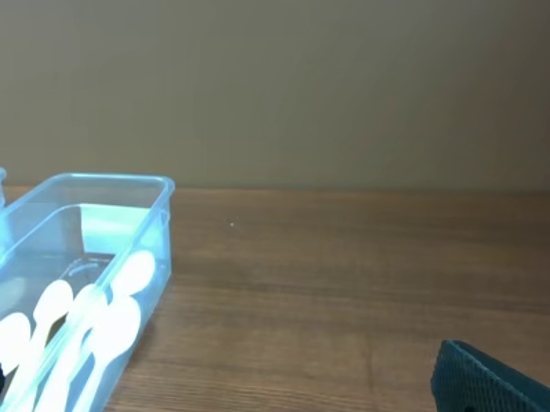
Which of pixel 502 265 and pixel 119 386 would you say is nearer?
pixel 119 386

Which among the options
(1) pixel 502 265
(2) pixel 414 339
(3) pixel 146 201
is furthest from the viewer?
(1) pixel 502 265

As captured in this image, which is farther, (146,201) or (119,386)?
(146,201)

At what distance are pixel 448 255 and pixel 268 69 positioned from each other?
0.302 m

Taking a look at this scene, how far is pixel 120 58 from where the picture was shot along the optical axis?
0.560 metres

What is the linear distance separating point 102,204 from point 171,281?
104mm

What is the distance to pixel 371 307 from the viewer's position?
41.1 centimetres

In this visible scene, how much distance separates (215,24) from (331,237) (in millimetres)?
293

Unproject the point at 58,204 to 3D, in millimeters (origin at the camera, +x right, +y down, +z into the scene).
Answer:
(-217, -1, 426)

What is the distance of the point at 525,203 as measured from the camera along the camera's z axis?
2.000ft

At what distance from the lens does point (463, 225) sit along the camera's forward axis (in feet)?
1.814

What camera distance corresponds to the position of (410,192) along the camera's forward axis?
25.02 inches

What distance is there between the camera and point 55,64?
563 mm

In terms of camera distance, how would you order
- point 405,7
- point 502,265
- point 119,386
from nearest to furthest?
1. point 119,386
2. point 502,265
3. point 405,7

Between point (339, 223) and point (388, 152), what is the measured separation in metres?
0.135

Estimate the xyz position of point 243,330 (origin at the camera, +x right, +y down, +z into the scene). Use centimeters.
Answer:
(-2.8, 10.4, 37.8)

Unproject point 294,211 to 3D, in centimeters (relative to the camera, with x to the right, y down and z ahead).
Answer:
(2.2, 0.7, 57.4)

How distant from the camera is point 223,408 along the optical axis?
0.308m

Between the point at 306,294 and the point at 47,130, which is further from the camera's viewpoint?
the point at 47,130

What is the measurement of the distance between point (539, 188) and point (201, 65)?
47.4 cm

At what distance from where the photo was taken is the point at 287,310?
0.402 meters

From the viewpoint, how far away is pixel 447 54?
55.6cm

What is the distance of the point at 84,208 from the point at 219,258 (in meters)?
0.149
